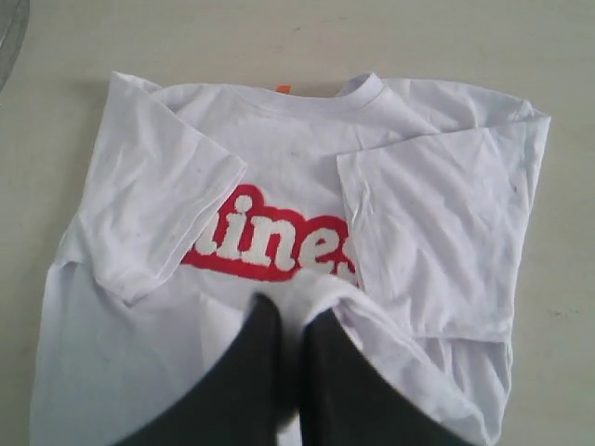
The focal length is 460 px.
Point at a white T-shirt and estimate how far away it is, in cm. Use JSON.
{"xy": [391, 186], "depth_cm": 40.3}
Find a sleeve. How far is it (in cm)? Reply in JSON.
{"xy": [160, 178], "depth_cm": 46.2}
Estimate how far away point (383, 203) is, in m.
0.399
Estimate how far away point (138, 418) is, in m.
0.383
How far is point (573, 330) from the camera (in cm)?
34.4
